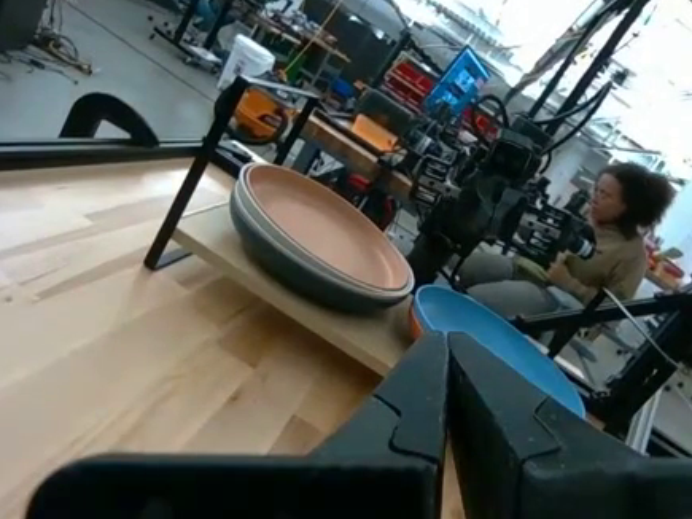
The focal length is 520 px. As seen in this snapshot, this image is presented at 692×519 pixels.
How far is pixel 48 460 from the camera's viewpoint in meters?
0.270

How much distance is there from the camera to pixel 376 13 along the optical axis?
15.515 feet

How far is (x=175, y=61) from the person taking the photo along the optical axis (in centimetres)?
548.5

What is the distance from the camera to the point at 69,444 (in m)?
0.282

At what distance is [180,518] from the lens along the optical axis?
0.118ft

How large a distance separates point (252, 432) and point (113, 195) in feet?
1.024

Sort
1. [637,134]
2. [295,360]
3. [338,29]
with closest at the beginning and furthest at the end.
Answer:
[295,360]
[637,134]
[338,29]

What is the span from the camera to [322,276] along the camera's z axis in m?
0.440

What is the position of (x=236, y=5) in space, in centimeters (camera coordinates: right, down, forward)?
(-108.3, -254.8, 533.2)

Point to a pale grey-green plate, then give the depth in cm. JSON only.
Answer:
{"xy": [264, 225], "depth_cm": 44.0}

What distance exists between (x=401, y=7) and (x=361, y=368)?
15.971ft

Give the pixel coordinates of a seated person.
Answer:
[608, 238]

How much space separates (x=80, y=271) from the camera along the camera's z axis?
1.358ft

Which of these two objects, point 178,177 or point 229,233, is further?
point 178,177

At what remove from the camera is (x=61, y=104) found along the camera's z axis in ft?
10.269

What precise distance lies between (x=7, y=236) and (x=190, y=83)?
5.134 m

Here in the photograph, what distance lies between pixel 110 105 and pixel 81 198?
0.610ft

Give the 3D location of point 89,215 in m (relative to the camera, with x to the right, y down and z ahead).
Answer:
(-0.228, -0.039, 0.491)

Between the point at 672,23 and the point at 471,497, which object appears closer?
the point at 471,497
